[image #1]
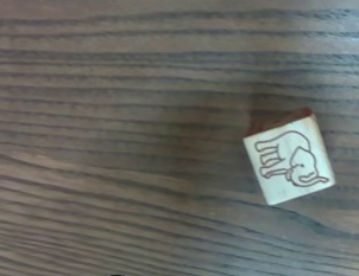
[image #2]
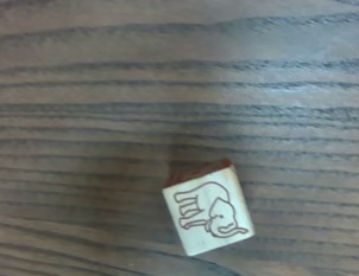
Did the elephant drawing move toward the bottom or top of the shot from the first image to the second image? bottom
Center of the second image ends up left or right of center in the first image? right
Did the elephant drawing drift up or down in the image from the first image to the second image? down
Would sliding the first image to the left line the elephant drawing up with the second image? yes
